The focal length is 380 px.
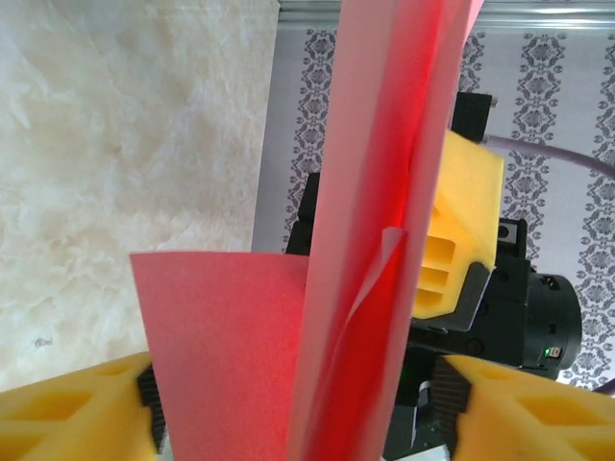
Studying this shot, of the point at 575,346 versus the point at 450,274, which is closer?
the point at 450,274

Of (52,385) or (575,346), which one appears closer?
(52,385)

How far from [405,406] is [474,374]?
172mm

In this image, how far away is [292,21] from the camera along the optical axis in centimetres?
74.8

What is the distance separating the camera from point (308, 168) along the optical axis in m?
0.747

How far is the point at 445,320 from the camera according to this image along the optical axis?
12.8 cm

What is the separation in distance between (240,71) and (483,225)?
0.515 metres

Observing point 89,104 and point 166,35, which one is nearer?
point 89,104

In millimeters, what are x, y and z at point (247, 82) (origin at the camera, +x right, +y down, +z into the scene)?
(-82, -230, 572)

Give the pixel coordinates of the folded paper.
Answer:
(385, 240)

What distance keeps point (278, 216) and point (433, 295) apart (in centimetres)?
64.1

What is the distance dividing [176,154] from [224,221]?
0.166 metres

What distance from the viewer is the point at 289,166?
2.472ft

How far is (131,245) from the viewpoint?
1.121ft

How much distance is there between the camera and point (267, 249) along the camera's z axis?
2.487 feet

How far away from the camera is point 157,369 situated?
82 mm

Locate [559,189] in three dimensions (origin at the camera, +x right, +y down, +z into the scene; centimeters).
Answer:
(44.1, -7.5, 63.7)

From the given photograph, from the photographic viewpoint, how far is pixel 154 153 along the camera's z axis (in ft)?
1.177
